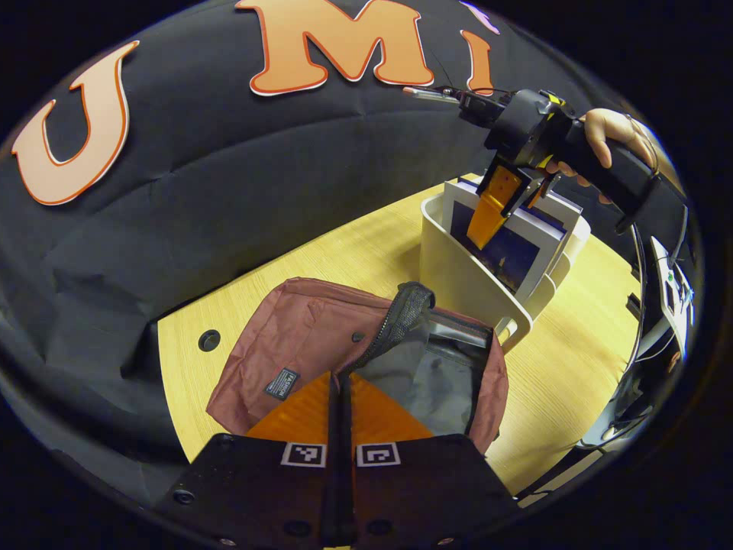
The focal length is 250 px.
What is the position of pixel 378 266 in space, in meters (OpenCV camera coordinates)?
(0.026, -0.022, 0.534)

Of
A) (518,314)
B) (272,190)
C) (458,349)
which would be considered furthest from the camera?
(272,190)

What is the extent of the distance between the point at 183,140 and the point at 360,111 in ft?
1.01

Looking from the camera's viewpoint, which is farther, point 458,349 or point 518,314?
point 458,349

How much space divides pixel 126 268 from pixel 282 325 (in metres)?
0.34

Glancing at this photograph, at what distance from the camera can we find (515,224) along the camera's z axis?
0.24 metres

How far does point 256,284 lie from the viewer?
515 mm

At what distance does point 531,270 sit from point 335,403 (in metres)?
0.28

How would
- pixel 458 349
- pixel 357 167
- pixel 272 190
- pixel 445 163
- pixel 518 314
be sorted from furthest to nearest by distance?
1. pixel 445 163
2. pixel 357 167
3. pixel 272 190
4. pixel 458 349
5. pixel 518 314

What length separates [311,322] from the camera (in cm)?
33.8

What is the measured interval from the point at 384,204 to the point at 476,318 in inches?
16.68

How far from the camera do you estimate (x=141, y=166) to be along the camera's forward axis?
203 mm

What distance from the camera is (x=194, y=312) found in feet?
1.52

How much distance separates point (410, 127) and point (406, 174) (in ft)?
0.50

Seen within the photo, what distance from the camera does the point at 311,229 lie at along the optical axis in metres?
0.55

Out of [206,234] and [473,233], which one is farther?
[206,234]

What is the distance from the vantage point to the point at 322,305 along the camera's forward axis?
1.142 feet

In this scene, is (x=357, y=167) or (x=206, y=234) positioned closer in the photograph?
(x=206, y=234)

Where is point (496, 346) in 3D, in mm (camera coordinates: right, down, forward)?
(195, 115, 309)

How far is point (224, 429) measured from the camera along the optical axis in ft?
0.94

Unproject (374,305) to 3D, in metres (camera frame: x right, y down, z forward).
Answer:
(0.012, 0.050, 0.353)

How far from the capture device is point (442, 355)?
329mm

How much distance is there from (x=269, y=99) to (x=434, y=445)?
0.44 m
